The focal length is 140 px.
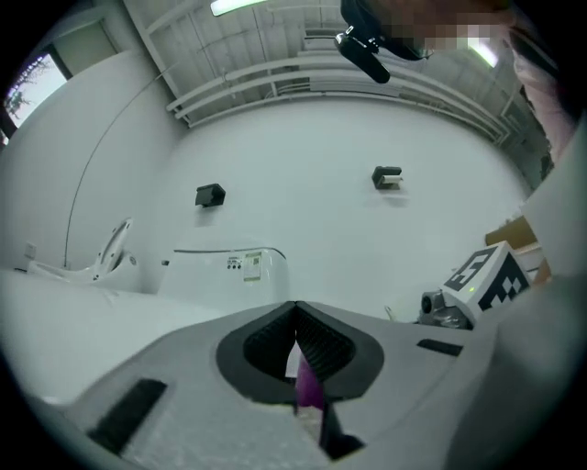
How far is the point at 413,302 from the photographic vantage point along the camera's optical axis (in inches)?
19.88

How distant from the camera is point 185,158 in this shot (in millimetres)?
1187

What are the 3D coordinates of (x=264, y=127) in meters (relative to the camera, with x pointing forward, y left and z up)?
(1.151, 0.292, 1.050)

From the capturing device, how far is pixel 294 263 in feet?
2.133

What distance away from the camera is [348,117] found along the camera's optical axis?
1.078m

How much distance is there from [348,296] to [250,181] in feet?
2.921

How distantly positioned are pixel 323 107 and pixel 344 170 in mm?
1058

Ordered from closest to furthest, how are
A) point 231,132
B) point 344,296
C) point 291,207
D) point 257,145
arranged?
1. point 344,296
2. point 291,207
3. point 257,145
4. point 231,132

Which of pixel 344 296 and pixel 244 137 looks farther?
pixel 244 137

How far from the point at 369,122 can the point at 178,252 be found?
171.4cm

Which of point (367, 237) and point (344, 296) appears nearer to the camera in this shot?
point (344, 296)

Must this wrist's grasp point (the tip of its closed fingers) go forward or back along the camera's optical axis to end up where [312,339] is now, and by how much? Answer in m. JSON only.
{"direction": "back", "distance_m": 0.028}

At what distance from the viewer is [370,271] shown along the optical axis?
0.592 m

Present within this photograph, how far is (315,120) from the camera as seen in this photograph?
109.6 cm

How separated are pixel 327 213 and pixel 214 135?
160.2 cm

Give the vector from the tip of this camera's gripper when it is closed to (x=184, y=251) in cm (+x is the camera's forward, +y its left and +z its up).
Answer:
(27.1, 36.4, -0.7)

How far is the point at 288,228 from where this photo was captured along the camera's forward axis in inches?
28.36

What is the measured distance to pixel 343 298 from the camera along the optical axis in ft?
1.855

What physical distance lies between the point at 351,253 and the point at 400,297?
32.4 cm

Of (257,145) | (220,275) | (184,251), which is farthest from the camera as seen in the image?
(257,145)

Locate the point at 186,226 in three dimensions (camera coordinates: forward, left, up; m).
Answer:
(0.826, 0.752, 0.051)

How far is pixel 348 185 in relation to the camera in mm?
773

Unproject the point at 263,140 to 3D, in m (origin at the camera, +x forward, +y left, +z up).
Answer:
(1.051, 0.264, 0.801)

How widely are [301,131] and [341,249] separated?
1050mm

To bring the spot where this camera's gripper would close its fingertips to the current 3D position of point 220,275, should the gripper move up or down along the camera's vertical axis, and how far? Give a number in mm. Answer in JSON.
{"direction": "down", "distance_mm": 59}

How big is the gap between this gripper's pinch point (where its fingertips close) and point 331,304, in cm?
54.6
